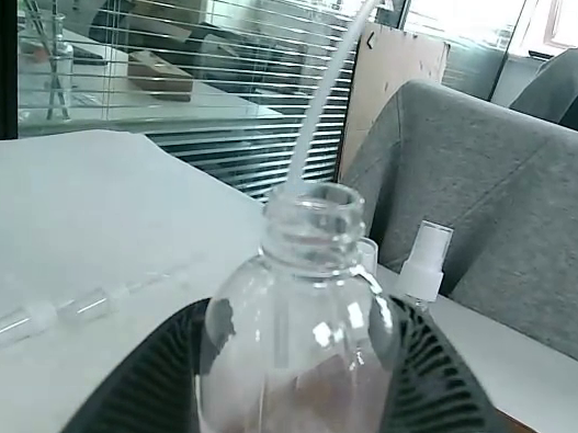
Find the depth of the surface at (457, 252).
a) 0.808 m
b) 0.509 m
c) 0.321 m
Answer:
b) 0.509 m
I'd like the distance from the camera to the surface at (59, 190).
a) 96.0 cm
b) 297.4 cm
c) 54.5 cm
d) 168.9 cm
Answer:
c) 54.5 cm
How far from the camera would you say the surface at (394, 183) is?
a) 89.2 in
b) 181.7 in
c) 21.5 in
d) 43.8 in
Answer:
c) 21.5 in
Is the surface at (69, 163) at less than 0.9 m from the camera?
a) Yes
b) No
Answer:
a) Yes
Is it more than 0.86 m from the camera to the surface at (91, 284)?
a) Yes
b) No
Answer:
b) No
